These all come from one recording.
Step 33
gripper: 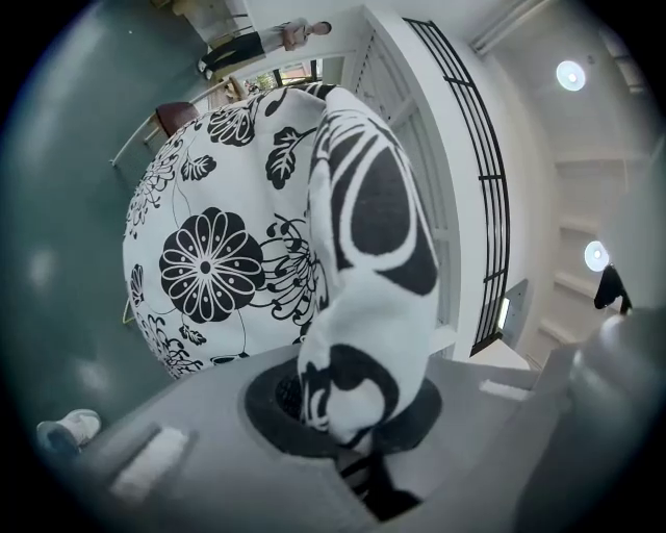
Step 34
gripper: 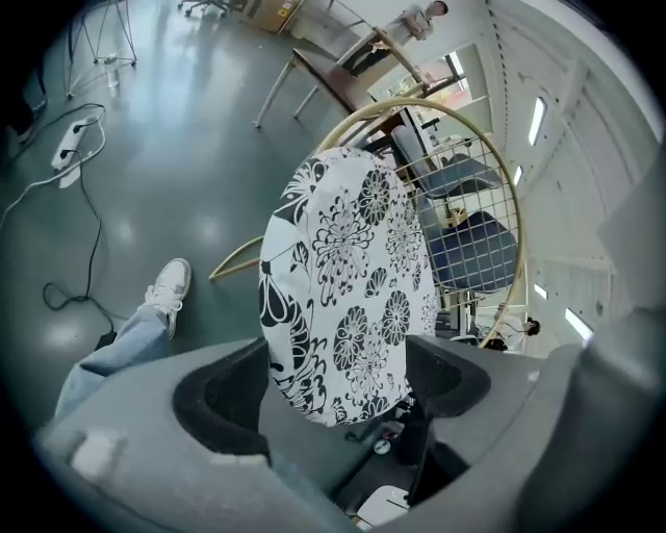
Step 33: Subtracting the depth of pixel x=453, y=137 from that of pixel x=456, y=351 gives 0.62 m.
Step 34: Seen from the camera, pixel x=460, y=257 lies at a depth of 0.70 m.
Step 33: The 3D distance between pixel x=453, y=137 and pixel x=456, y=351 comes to 2.80 m.
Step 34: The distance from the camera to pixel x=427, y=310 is 0.32 m.
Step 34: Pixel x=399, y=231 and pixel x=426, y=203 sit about 0.52 m from each other.
